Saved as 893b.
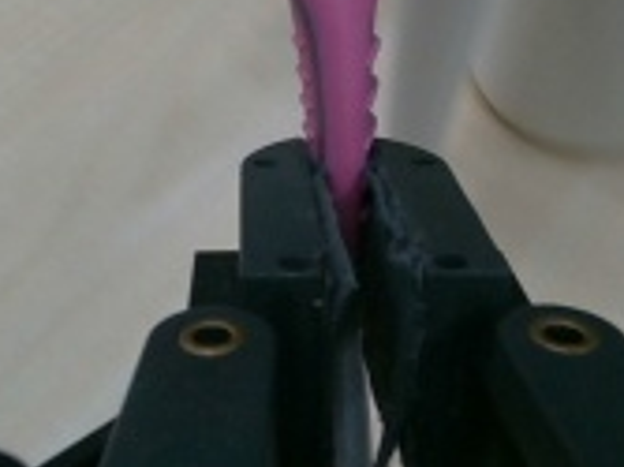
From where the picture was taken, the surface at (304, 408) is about 0.082 meters away.
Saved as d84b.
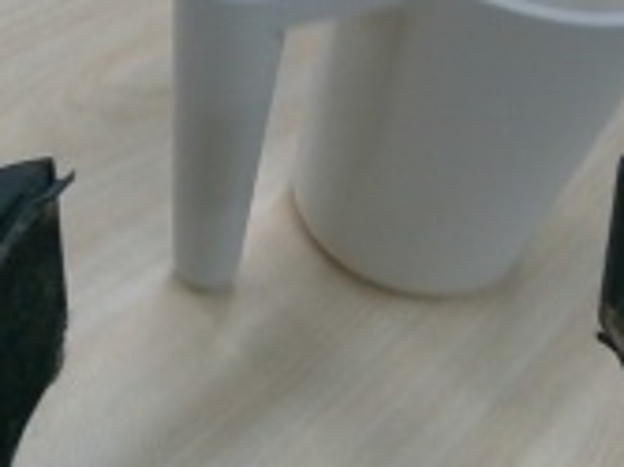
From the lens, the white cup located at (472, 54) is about 0.159 meters away.
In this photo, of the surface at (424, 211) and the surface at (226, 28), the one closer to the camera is the surface at (226, 28).
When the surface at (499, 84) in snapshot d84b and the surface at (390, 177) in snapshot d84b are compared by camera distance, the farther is the surface at (390, 177) in snapshot d84b.
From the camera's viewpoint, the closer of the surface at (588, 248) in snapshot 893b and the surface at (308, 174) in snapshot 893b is the surface at (308, 174) in snapshot 893b.
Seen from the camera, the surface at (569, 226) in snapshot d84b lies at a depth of 0.254 meters.
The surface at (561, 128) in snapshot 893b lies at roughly 0.247 meters from the camera.
